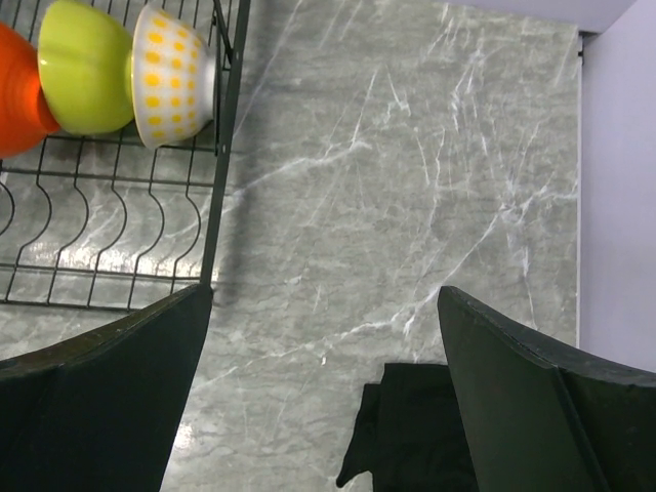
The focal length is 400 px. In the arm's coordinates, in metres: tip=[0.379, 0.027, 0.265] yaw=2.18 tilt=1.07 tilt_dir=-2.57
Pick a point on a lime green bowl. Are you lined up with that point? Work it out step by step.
Lime green bowl: pixel (85, 46)
Spot straight below the gripper: (316, 312)
Gap right in the image ~ -0.185 m
Gap up in the image ~ 0.203 m
Image right, in the arm's axes = (cos(yaw), sin(yaw)) = (cos(2.18), sin(2.18)) = (-0.572, 0.820)
Image up, in the arm's axes = (-sin(yaw), cos(yaw)) = (-0.820, -0.572)
Move = gap right * image right + gap up * image up = -0.185 * (-0.572, 0.820) + 0.203 * (-0.820, -0.572) = (-0.061, -0.268) m
Target = tip + move = (0.379, 0.027) + (-0.061, -0.268) = (0.318, -0.241) m
Length of the move = sqrt((-0.061)**2 + (-0.268)**2) = 0.275 m
Lined up (within 0.02 m)? 0.275 >= 0.02, so no
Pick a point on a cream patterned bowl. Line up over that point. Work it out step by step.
Cream patterned bowl: pixel (174, 66)
Spot straight below the gripper: (316, 312)
Gap right in the image ~ -0.114 m
Gap up in the image ~ 0.187 m
Image right, in the arm's axes = (cos(yaw), sin(yaw)) = (cos(2.18), sin(2.18)) = (-0.572, 0.820)
Image up, in the arm's axes = (-sin(yaw), cos(yaw)) = (-0.820, -0.572)
Move = gap right * image right + gap up * image up = -0.114 * (-0.572, 0.820) + 0.187 * (-0.820, -0.572) = (-0.088, -0.200) m
Target = tip + move = (0.379, 0.027) + (-0.088, -0.200) = (0.291, -0.173) m
Length of the move = sqrt((-0.088)**2 + (-0.200)**2) = 0.219 m
Lined up to begin with (within 0.02 m)? 0.219 >= 0.02, so no
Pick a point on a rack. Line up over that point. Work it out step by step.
Rack: pixel (110, 220)
Spot straight below the gripper: (316, 312)
Gap right in the image ~ -0.206 m
Gap up in the image ~ 0.089 m
Image right, in the arm's axes = (cos(yaw), sin(yaw)) = (cos(2.18), sin(2.18)) = (-0.572, 0.820)
Image up, in the arm's axes = (-sin(yaw), cos(yaw)) = (-0.820, -0.572)
Move = gap right * image right + gap up * image up = -0.206 * (-0.572, 0.820) + 0.089 * (-0.820, -0.572) = (0.045, -0.220) m
Target = tip + move = (0.379, 0.027) + (0.045, -0.220) = (0.424, -0.193) m
Length of the move = sqrt(0.045**2 + (-0.220)**2) = 0.225 m
Lined up to begin with (within 0.02 m)? 0.225 >= 0.02, so no
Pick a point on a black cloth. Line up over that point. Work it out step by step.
Black cloth: pixel (408, 440)
Spot straight below the gripper: (316, 312)
Gap right in the image ~ 0.082 m
Gap up in the image ~ -0.113 m
Image right, in the arm's axes = (cos(yaw), sin(yaw)) = (cos(2.18), sin(2.18)) = (-0.572, 0.820)
Image up, in the arm's axes = (-sin(yaw), cos(yaw)) = (-0.820, -0.572)
Move = gap right * image right + gap up * image up = 0.082 * (-0.572, 0.820) + (-0.113) * (-0.820, -0.572) = (0.046, 0.132) m
Target = tip + move = (0.379, 0.027) + (0.046, 0.132) = (0.425, 0.159) m
Length of the move = sqrt(0.046**2 + 0.132**2) = 0.140 m
Lined up to begin with (within 0.02 m)? 0.140 >= 0.02, so no
